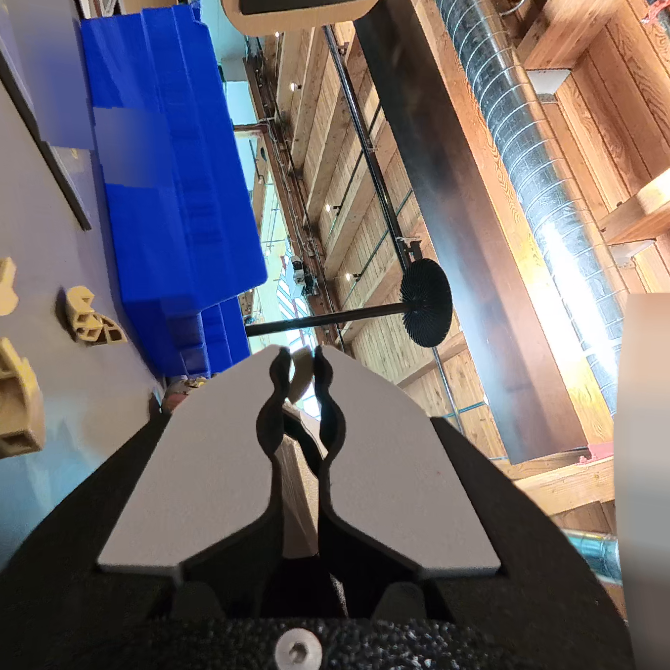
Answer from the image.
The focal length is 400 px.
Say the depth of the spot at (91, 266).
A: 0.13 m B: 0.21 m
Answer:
B: 0.21 m
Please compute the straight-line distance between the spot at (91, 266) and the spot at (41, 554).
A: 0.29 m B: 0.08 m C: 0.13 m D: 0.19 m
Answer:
D: 0.19 m
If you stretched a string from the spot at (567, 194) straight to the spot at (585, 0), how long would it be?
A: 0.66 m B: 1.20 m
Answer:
B: 1.20 m
